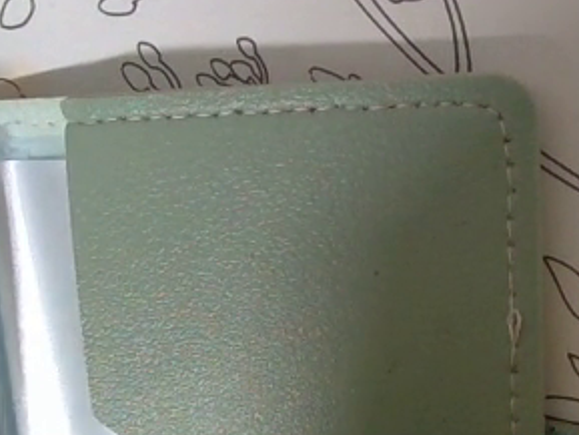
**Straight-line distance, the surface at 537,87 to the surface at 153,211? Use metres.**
Just about 0.048 metres.

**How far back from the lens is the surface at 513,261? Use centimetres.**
Roughly 8.7 centimetres.

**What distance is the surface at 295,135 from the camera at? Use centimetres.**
Roughly 9.2 centimetres from the viewpoint.

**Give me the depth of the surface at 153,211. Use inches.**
Roughly 3.9 inches from the viewpoint.

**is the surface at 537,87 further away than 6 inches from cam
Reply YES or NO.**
NO

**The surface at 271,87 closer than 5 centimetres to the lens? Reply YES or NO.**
NO

